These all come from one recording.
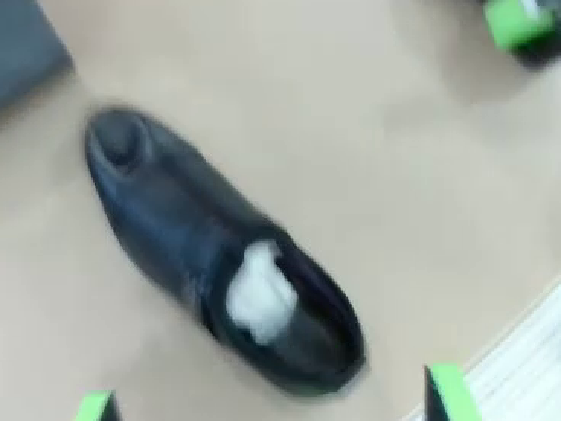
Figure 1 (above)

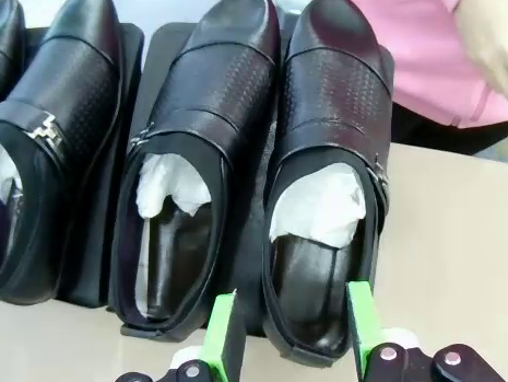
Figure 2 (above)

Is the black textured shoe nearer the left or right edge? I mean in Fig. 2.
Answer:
right
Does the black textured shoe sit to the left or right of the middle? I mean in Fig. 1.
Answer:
left
